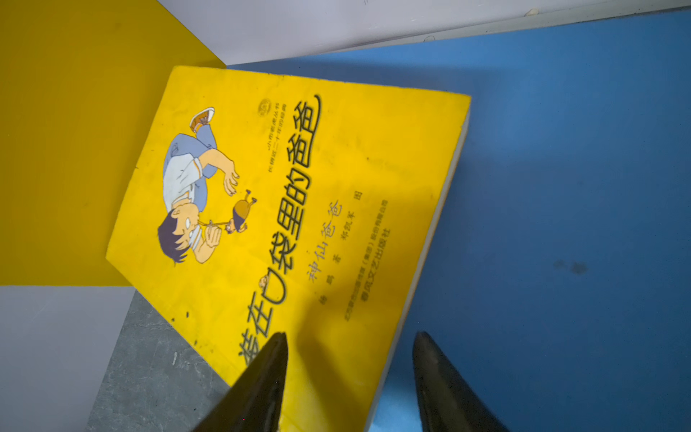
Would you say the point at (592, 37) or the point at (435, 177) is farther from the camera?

the point at (592, 37)

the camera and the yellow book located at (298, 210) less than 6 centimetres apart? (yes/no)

no

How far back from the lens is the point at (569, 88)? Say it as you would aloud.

eleven centimetres

